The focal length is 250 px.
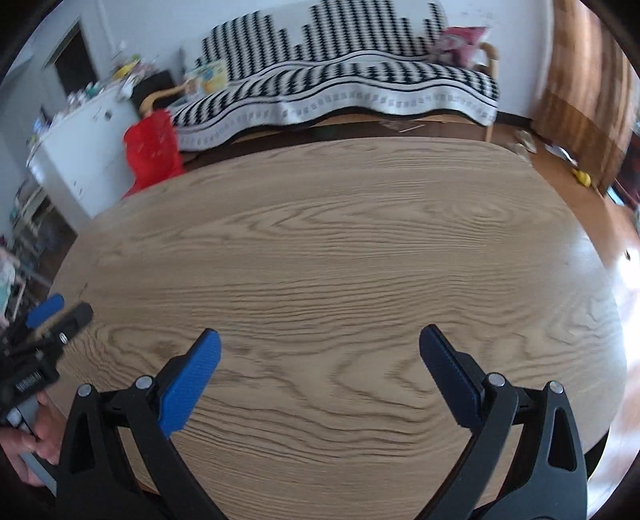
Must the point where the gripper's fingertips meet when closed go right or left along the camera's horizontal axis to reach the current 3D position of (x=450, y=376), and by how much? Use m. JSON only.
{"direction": "right", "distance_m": 0.047}

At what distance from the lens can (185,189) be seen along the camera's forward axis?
1.359 feet

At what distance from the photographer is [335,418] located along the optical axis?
6.39 inches

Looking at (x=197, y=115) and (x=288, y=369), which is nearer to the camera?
(x=288, y=369)

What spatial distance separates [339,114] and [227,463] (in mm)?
1008

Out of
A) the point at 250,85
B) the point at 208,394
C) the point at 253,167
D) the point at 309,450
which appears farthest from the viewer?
the point at 250,85

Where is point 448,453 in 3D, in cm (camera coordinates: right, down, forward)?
(9.7, 14.7, 12.5)

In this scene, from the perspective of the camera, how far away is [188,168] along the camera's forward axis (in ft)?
3.366

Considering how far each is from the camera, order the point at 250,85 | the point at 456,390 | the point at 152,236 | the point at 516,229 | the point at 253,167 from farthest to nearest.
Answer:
the point at 250,85, the point at 253,167, the point at 152,236, the point at 516,229, the point at 456,390

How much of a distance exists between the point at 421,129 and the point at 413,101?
657 millimetres

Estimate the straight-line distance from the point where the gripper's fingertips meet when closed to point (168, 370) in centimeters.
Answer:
8.2

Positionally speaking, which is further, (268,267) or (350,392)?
(268,267)

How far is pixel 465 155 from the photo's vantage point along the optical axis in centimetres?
33.6

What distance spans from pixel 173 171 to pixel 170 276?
838 millimetres

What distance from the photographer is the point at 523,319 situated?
0.173m

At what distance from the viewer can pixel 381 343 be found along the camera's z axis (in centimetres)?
19.4

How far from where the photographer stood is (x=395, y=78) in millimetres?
692

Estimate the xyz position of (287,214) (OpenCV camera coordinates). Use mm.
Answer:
(-43, -61, 308)

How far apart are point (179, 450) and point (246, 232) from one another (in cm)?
26.7

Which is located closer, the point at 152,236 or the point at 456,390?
the point at 456,390

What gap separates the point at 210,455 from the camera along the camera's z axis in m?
0.149

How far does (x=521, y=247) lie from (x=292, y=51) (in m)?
1.419

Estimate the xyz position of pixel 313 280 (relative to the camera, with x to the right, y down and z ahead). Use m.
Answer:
(-0.007, 0.018, 0.242)

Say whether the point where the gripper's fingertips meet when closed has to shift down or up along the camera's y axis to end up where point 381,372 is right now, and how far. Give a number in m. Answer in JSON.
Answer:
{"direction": "down", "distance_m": 0.052}

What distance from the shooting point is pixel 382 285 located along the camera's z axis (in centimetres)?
22.6

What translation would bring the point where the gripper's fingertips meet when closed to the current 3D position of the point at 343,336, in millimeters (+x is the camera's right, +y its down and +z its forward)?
(18, 27, 74)

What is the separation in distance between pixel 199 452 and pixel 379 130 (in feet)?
5.236
